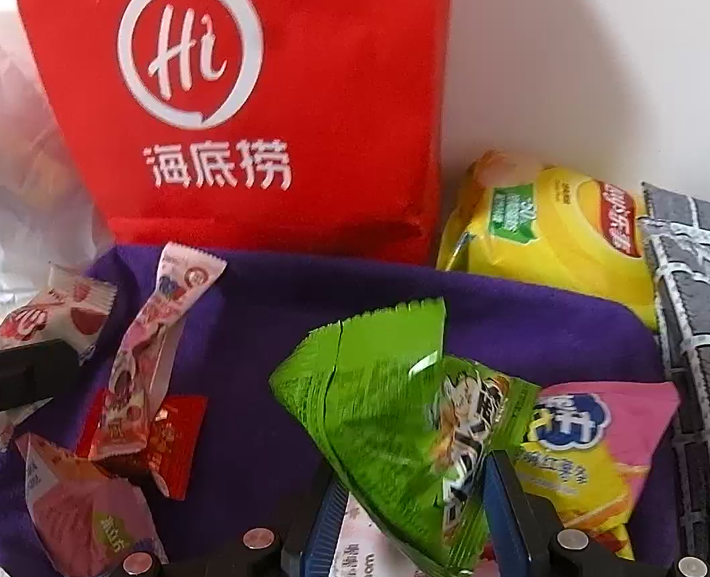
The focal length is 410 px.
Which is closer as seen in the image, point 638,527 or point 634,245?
point 638,527

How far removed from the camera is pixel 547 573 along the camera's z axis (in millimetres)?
56

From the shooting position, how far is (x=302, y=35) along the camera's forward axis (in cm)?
13.9

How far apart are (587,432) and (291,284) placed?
16.6 centimetres

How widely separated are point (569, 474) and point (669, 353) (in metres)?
0.128

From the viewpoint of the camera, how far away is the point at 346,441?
8.6 centimetres

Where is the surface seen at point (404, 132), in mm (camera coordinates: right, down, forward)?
(18, -65, 162)

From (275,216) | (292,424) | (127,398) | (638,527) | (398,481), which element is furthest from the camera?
(275,216)

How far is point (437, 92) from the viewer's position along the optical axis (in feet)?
0.505

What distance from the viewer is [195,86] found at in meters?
0.167

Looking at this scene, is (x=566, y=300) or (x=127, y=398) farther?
(x=566, y=300)

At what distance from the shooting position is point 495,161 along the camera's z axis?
0.255 meters

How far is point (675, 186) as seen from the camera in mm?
236

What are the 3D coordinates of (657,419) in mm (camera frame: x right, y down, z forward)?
(105, 42, 110)

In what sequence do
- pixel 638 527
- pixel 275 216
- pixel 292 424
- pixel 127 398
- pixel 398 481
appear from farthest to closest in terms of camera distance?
pixel 275 216
pixel 292 424
pixel 127 398
pixel 638 527
pixel 398 481

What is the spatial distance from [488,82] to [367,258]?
0.143 meters

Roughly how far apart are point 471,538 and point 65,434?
0.227 meters

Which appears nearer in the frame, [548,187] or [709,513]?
[709,513]

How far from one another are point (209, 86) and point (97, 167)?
11.1 centimetres

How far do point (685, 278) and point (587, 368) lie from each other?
70 millimetres

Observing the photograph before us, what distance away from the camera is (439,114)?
173 millimetres

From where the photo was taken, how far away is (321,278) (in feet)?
0.721

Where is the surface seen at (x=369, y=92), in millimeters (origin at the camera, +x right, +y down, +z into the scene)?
(3, -79, 152)
